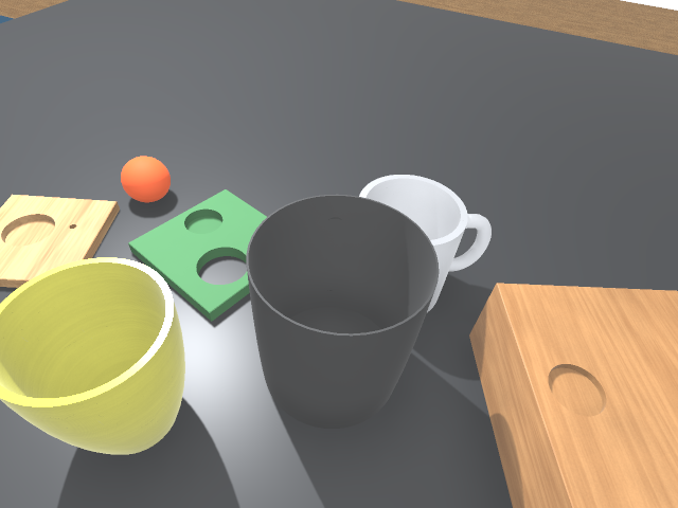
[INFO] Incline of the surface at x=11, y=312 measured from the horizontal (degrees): 89
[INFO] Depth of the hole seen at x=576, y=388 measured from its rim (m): 0.004
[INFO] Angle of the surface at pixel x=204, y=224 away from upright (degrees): 90
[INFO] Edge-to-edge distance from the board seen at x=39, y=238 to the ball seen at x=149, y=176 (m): 0.011
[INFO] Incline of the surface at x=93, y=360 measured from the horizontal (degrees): 77
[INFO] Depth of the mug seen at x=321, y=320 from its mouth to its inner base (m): 0.101
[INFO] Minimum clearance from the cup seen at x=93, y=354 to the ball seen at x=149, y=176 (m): 0.152
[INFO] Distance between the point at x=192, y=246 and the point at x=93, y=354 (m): 0.116
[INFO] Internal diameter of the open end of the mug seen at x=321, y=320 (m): 0.093
